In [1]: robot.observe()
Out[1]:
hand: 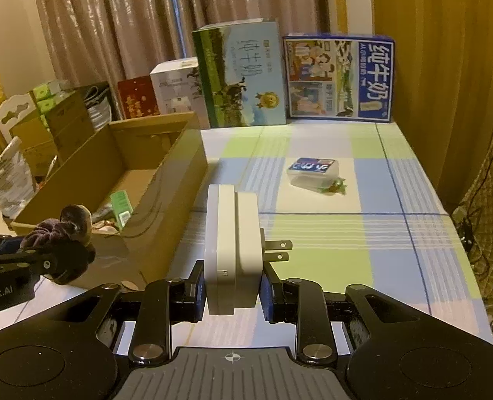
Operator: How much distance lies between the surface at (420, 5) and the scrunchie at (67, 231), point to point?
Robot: around 90.5 cm
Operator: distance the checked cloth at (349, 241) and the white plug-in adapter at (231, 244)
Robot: around 33.7 cm
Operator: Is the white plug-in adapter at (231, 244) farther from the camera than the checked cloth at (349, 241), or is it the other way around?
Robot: the checked cloth
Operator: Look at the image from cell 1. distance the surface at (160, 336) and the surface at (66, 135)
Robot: around 145.6 cm
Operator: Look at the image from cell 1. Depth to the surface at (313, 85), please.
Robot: around 68.7 cm
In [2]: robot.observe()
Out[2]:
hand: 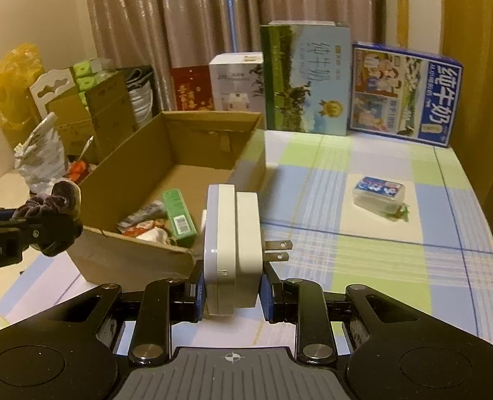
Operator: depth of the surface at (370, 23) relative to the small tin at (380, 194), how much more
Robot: around 74.5 cm
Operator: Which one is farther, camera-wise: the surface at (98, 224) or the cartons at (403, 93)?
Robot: the cartons at (403, 93)
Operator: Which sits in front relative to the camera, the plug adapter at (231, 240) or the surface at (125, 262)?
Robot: the plug adapter at (231, 240)
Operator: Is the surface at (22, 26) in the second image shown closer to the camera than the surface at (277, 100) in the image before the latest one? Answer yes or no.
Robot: no
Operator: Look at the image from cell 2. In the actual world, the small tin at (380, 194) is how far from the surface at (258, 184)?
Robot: around 21.7 cm
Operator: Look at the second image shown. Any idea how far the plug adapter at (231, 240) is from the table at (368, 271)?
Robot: around 32.3 cm
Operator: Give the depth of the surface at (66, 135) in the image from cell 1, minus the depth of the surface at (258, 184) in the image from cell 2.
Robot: 66.5 cm
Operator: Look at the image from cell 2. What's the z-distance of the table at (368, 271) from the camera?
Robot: around 37.9 cm
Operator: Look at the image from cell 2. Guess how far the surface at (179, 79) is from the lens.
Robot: around 69.8 cm
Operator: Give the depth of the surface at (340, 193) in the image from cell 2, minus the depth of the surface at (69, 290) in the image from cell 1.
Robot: 14.1 cm
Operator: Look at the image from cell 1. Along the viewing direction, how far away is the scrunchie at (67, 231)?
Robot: around 17.4 cm
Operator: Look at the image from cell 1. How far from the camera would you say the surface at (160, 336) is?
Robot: around 6.2 cm
